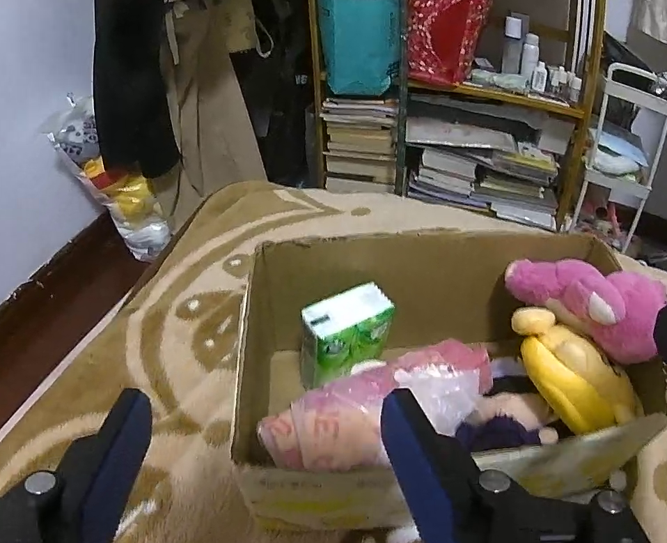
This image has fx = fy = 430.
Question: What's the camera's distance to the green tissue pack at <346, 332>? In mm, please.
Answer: 245

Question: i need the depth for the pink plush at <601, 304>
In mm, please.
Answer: 196

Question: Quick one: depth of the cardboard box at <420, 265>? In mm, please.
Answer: 274

